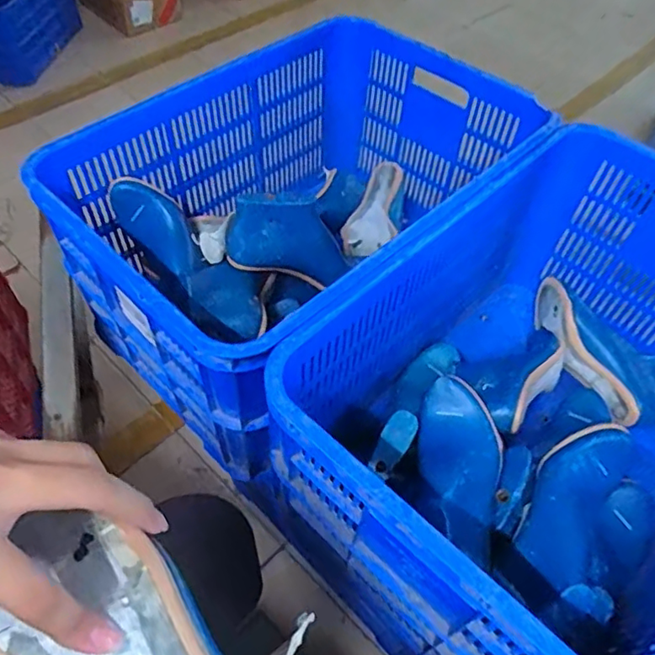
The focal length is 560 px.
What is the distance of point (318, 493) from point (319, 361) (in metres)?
0.137

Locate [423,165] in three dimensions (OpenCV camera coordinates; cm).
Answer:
(16.4, -27.9, 98.1)

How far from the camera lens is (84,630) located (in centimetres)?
25.7

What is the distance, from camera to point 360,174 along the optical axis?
1.090 m

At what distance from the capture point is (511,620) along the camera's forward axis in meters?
0.405

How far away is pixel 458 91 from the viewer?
2.943 feet

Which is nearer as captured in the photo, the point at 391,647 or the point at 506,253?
the point at 506,253

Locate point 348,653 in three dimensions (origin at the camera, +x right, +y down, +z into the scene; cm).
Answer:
(4.4, 67.5, 116.9)

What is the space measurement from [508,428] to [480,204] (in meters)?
0.278

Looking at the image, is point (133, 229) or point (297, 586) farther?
point (297, 586)

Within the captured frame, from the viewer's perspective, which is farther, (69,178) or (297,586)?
(297,586)

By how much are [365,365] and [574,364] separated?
36.6cm

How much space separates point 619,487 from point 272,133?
754 mm

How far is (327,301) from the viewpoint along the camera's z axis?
557 millimetres

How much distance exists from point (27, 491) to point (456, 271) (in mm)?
603

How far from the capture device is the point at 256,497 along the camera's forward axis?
138.9 centimetres

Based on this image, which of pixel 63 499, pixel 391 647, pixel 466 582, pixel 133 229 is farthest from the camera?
pixel 391 647

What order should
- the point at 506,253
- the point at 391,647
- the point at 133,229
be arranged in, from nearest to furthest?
the point at 133,229, the point at 506,253, the point at 391,647

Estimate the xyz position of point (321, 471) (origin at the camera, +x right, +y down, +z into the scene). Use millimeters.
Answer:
(-6, 135, 529)

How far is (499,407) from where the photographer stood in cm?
72.4

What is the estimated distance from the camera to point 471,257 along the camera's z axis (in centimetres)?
76.7

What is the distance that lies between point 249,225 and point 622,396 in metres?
0.585

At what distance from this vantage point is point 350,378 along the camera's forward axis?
0.685 metres
